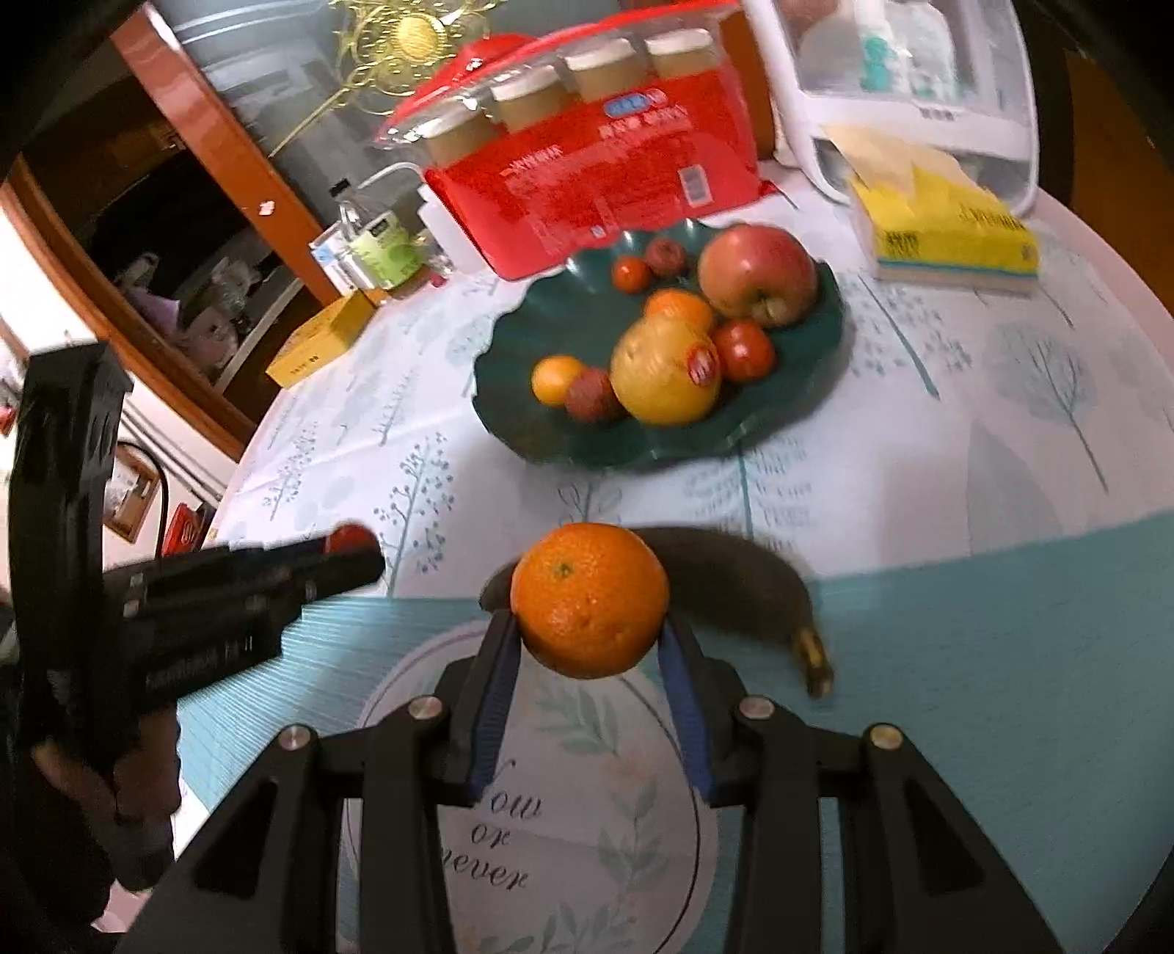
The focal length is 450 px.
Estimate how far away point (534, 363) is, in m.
0.300
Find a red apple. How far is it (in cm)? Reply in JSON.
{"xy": [756, 273], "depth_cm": 19.9}
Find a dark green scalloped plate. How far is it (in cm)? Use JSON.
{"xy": [572, 312], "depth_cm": 32.1}
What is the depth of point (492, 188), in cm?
30.6
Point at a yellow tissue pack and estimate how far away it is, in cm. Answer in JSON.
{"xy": [927, 227], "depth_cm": 17.9}
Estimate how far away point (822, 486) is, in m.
0.184
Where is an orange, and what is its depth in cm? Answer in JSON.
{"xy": [588, 591], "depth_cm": 10.9}
